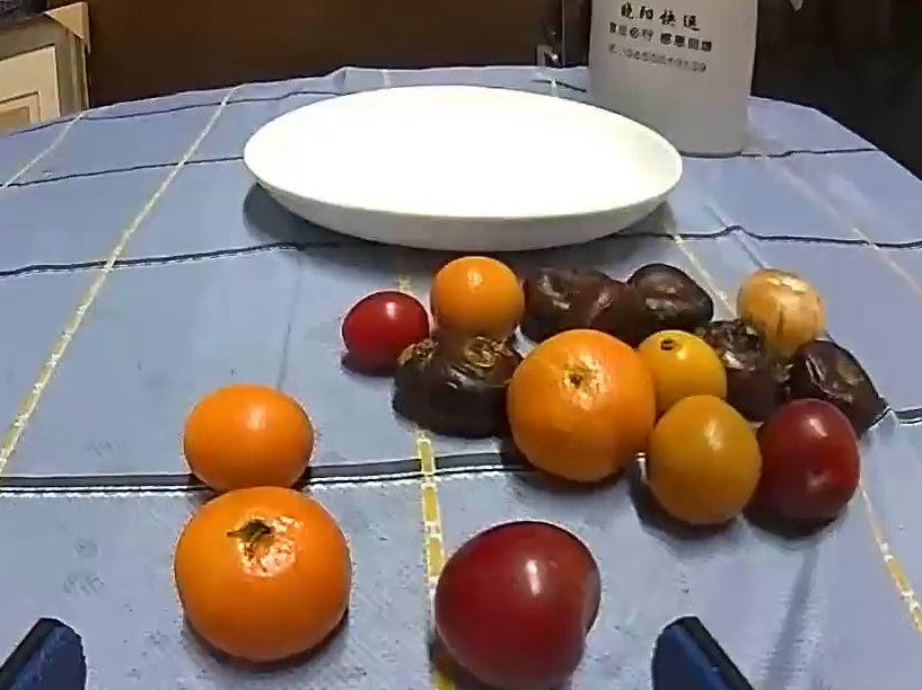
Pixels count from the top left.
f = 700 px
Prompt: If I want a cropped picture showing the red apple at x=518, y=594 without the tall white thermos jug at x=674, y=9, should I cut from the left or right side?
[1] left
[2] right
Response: 2

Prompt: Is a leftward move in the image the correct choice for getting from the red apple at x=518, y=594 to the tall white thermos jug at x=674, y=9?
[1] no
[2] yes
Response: 1

